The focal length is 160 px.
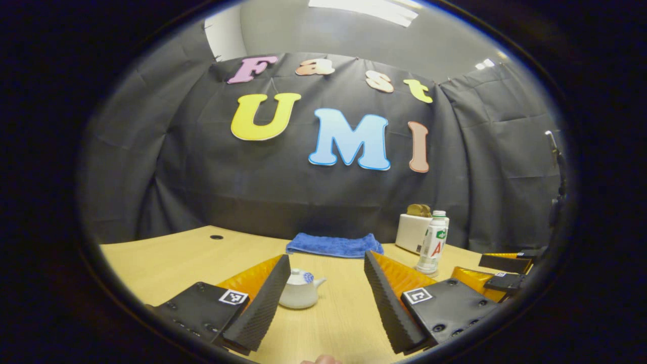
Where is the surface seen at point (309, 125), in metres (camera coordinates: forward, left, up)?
(0.722, 0.070, 0.340)

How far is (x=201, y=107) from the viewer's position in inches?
26.19

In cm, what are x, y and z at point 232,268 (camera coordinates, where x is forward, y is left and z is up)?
(32.8, 24.3, -24.6)

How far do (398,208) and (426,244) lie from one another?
1.254ft

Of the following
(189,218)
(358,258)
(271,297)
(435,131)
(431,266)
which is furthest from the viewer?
(435,131)

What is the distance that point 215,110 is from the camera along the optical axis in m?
0.679

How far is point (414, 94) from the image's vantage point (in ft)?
2.710

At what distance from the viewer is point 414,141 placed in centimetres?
76.8

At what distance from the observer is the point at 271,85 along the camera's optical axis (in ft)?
2.436

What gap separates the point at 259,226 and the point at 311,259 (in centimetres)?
33.1

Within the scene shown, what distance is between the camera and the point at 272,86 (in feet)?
2.437

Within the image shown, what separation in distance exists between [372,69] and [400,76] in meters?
0.229

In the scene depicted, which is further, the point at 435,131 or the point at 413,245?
the point at 435,131

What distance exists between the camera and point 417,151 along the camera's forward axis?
0.761 meters

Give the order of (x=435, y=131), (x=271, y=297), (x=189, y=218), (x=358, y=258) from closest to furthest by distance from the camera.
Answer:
1. (x=271, y=297)
2. (x=358, y=258)
3. (x=189, y=218)
4. (x=435, y=131)

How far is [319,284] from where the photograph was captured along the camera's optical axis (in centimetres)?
25.9

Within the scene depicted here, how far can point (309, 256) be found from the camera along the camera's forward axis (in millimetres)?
522

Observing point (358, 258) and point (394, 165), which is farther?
point (394, 165)

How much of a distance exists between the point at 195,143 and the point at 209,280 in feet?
2.583

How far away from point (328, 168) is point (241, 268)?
55.8cm

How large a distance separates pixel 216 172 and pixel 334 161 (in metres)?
0.576

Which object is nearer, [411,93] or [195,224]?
[195,224]

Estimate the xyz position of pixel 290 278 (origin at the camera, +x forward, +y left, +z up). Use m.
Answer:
(0.232, 0.058, -0.178)
